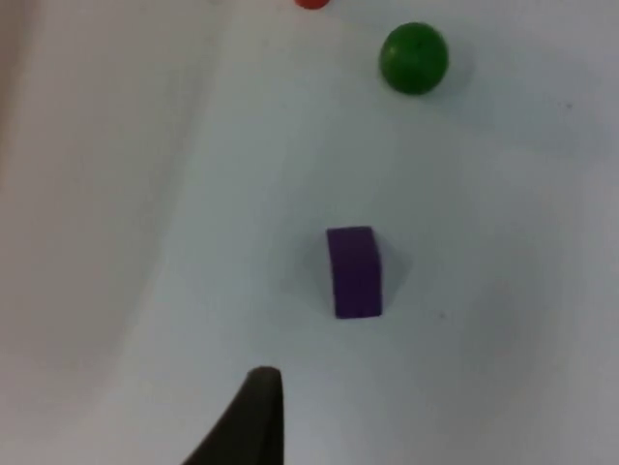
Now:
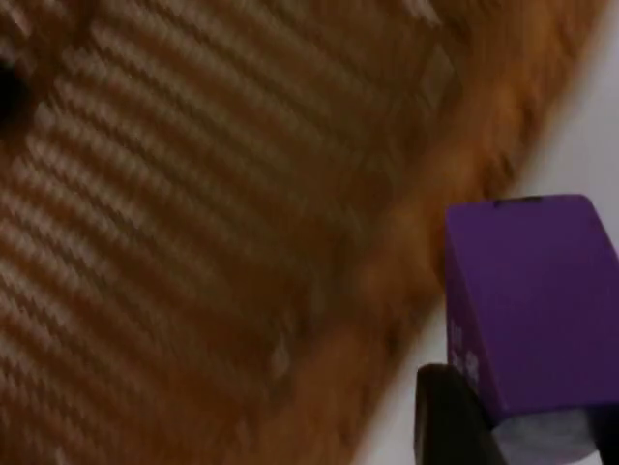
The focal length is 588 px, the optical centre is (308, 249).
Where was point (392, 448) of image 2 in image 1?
out of view
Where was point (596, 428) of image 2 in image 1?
on the gripper
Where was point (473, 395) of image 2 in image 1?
on the gripper
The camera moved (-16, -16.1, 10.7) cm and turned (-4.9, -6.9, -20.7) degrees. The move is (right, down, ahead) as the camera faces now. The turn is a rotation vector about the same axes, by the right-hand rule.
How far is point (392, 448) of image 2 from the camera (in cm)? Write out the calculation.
In image 1: out of view, so can't triangulate
Depth by eye ≈ 23.8 cm
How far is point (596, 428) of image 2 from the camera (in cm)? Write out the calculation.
In image 1: it moves with the camera, so can't triangulate
Depth by eye ≈ 10.8 cm
